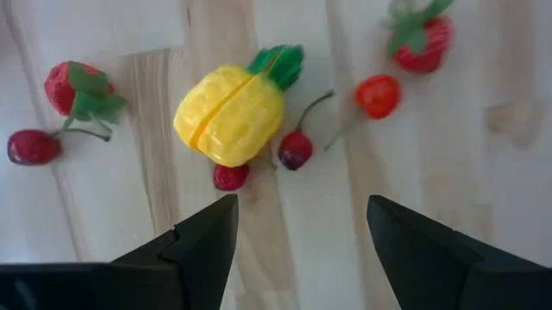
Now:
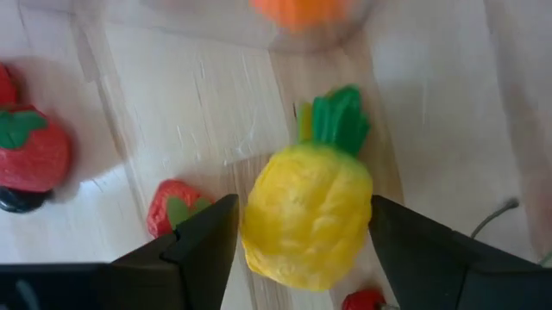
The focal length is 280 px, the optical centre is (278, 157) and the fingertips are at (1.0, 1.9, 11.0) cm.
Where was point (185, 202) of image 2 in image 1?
[85, 70]
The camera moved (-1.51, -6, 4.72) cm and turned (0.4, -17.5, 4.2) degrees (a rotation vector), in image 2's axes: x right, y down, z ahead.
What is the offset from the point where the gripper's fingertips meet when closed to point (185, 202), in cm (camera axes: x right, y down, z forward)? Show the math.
Same point in image 1: (85, 70)
Lens distortion: small
With the camera's turn undone = (85, 70) rotated by (-0.4, 17.5, -4.2) degrees = (187, 94)
Disparity in y = 94 − 202 = -108 px
Pixels from centre = 94 − 157 = -63 px
Depth = (focal length × move down − pixels from centre × move ahead) / disparity = (280 × (-6) − (-63) × 4.72) / (-108) = (-1680 − (-297.36)) / (-108) = -1382.64 / (-108) = 12.8 cm
Right of the camera = (x − centre x) × depth / focal length = (185 − 278) × 12.8 / 280 = -4.3 cm
Down from the camera = (y − centre y) × depth / focal length = (202 − 157) × 12.8 / 280 = 2.1 cm
Offset = (right, down, depth) − fingertips = (-4.3, 2.1, 12.8) − (1.0, 1.9, 11.0) = (-5.3, 0.2, 1.8) cm
Between the fingers? no
